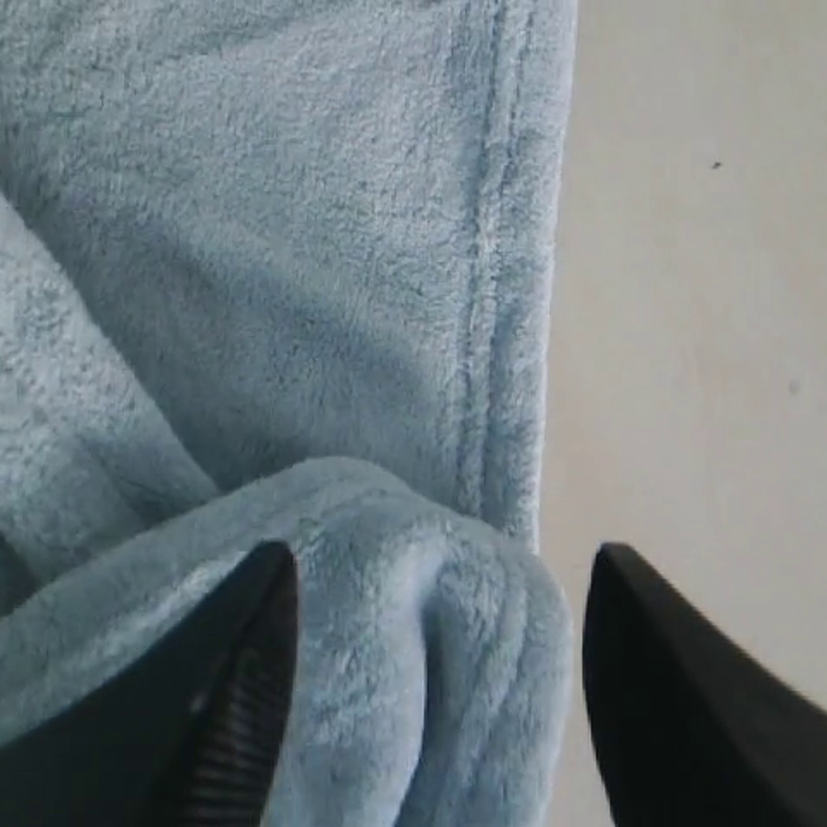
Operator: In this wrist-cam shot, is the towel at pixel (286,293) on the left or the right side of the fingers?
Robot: left
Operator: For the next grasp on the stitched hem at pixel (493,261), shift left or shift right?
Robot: right
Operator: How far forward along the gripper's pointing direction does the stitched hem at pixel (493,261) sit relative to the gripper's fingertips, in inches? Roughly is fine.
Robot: approximately 6 in
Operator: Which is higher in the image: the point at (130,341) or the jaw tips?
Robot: the point at (130,341)
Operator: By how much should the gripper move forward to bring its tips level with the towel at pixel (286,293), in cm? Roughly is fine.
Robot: approximately 12 cm
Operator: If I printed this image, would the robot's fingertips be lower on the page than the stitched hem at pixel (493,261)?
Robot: yes
